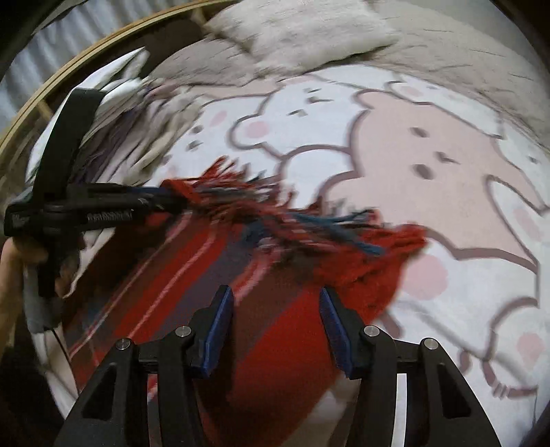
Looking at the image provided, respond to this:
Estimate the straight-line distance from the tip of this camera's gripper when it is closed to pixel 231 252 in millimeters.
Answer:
39

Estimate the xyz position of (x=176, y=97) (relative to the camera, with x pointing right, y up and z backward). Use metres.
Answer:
(-0.187, 0.263, -0.304)

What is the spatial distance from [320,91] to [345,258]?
13.79 inches

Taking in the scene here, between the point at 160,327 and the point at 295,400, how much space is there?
9.1cm

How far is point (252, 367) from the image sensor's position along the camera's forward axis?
0.084m

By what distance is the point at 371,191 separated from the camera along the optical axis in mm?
192

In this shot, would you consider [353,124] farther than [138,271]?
Yes

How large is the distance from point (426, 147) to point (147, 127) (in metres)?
0.418

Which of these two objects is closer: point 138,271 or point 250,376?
point 250,376

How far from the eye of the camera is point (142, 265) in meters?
0.145

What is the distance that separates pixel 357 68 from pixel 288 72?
168 mm

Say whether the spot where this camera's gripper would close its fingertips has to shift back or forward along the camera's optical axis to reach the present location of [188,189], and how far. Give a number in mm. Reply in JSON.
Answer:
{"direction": "forward", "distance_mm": 47}

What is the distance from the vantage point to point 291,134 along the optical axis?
264mm

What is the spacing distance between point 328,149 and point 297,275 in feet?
0.606

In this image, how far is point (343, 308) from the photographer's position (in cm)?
8.5

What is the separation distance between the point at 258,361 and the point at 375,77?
1.691 feet

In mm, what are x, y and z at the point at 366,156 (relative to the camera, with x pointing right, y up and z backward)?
(105, 93, -217)

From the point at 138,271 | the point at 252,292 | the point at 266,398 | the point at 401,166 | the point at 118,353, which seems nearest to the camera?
the point at 118,353

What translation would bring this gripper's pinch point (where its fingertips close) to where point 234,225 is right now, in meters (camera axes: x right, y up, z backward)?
(-0.029, 0.044, -0.013)

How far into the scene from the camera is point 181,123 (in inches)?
12.71

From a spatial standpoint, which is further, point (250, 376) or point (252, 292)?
point (252, 292)

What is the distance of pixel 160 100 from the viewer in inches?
10.80

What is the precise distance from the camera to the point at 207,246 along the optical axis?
0.458 ft

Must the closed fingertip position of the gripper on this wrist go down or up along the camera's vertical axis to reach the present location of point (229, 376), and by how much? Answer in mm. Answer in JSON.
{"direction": "down", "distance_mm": 30}

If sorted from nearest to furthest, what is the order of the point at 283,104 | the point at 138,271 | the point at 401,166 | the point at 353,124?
the point at 138,271 → the point at 401,166 → the point at 353,124 → the point at 283,104

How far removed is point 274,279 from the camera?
0.112 metres

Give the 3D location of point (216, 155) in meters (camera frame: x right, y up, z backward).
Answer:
(-0.084, 0.114, -0.276)
